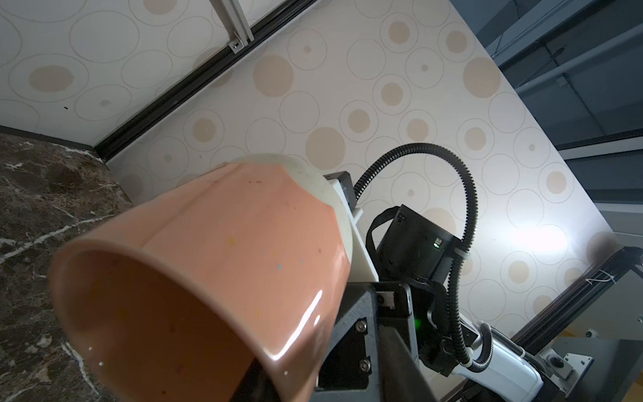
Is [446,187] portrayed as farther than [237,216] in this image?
Yes

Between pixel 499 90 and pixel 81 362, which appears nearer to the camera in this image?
pixel 81 362

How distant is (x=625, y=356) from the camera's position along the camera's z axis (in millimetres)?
559

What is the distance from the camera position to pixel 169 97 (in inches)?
26.34

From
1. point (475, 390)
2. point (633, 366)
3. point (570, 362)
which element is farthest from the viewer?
point (570, 362)

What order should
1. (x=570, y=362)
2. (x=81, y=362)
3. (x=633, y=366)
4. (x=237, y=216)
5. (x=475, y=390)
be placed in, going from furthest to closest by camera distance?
(x=570, y=362), (x=633, y=366), (x=475, y=390), (x=81, y=362), (x=237, y=216)

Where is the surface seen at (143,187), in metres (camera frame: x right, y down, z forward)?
(-0.450, -0.034, 0.696)

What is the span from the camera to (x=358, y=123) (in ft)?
2.292

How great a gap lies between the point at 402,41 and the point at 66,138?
2.673 feet

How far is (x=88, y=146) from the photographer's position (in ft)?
2.092

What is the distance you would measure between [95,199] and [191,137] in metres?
0.245

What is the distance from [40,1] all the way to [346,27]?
0.582m

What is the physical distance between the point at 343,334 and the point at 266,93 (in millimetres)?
650

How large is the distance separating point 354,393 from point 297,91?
0.660 m

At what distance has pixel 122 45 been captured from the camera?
497mm

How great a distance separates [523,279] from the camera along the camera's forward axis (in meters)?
0.711

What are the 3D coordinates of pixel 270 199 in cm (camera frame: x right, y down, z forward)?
(-1.8, -0.1, 10.0)

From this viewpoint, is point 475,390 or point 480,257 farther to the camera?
point 480,257

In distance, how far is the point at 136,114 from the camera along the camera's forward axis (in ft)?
2.183

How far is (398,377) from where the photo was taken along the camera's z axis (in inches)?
2.75

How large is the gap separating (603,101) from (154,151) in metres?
3.412

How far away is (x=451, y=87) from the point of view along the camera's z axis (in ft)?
2.293

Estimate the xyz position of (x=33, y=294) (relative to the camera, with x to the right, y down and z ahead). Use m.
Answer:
(-0.345, 0.104, 0.339)
